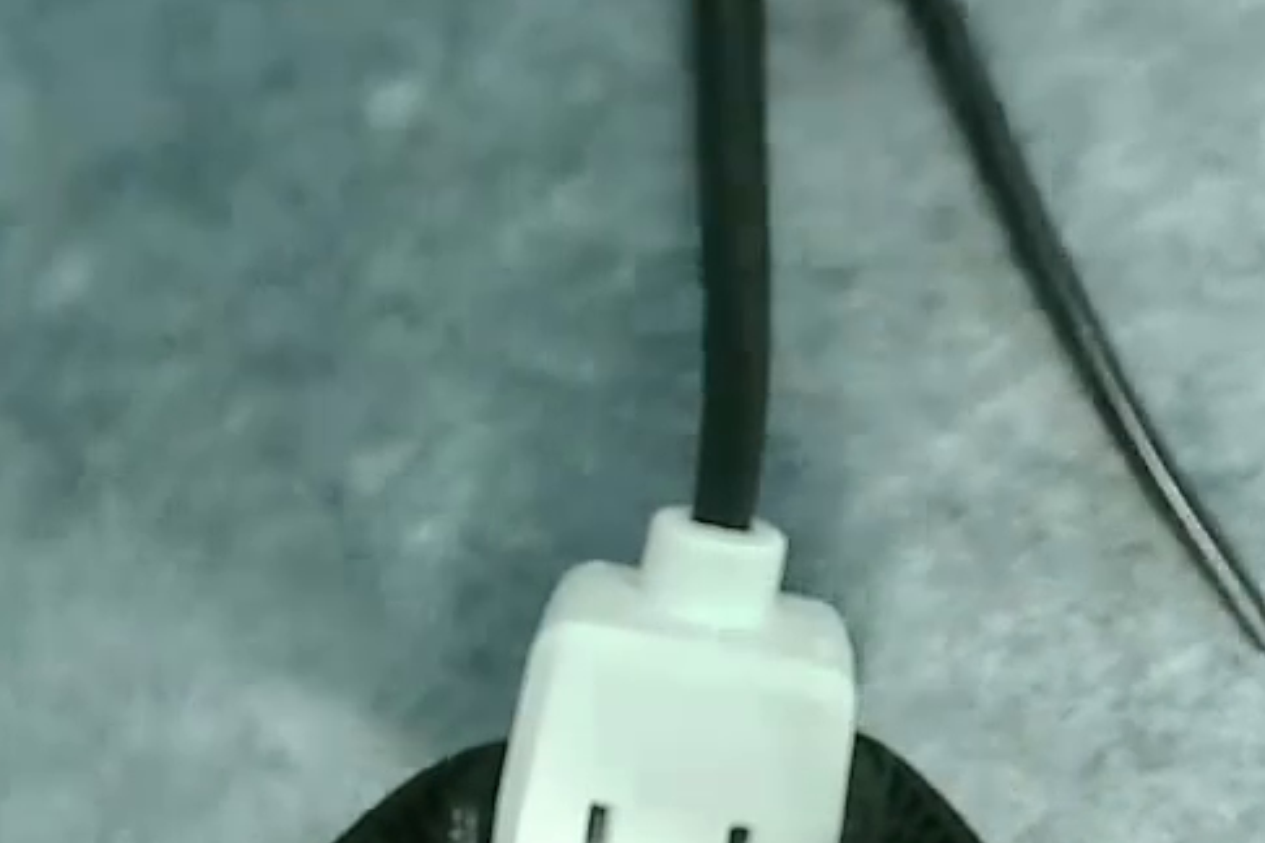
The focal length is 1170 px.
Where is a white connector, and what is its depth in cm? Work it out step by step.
Position in the image: (685, 722)
Endpoints: (504, 787), (837, 842)
Size in the image = √((837 − 504)² + (842 − 787)²) = 338 px
Actual size ≈ 2.9 cm
Depth = focal length × actual size ÷ size in the image = 1170 × 2.9 ÷ 338 = 10.0 cm
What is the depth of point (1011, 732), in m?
0.120
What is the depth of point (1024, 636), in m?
0.114
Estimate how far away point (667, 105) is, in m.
0.091
